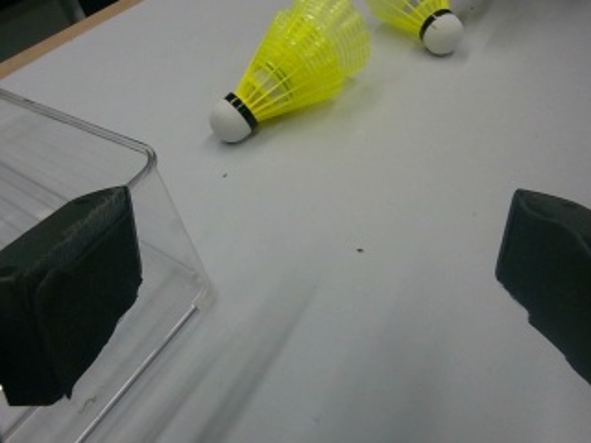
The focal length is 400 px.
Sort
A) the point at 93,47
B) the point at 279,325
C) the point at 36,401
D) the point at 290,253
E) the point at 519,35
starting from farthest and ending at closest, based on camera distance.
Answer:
the point at 93,47 → the point at 519,35 → the point at 290,253 → the point at 279,325 → the point at 36,401

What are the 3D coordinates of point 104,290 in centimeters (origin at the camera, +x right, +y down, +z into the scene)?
(-3.8, 1.4, 7.9)

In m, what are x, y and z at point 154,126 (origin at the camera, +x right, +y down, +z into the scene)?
(-0.101, -0.068, 0.285)

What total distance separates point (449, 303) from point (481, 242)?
0.122 ft

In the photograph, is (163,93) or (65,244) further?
(163,93)

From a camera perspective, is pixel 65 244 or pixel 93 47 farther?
pixel 93 47

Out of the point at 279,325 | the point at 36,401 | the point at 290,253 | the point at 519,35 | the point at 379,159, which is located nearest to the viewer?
the point at 36,401

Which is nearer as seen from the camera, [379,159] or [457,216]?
[457,216]

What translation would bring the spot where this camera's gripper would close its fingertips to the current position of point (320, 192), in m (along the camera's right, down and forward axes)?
(0.005, -0.018, 0.107)

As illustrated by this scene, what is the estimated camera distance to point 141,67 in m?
0.35

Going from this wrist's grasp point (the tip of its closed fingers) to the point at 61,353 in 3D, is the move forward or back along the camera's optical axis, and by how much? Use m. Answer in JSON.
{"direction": "back", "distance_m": 0.045}

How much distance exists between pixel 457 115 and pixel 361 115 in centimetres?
6.0

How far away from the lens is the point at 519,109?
0.25 meters

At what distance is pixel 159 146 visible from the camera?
26.7 cm

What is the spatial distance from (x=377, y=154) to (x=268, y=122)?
0.08 meters

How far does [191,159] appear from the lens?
0.25 metres

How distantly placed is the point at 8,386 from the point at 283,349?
0.352 feet

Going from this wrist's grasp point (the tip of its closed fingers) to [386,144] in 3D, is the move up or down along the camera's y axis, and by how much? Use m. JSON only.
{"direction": "up", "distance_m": 0.048}

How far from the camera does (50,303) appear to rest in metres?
0.06

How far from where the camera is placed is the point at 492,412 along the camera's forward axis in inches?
5.36

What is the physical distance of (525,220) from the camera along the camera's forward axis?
3.18 inches

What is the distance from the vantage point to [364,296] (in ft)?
0.57

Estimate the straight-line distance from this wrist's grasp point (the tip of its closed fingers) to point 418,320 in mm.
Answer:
75

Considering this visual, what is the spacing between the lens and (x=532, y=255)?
0.262 ft

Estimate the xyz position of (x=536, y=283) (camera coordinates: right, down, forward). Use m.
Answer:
(0.048, 0.012, 0.080)

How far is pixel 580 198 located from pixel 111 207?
209 millimetres

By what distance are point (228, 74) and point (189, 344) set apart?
0.23 m
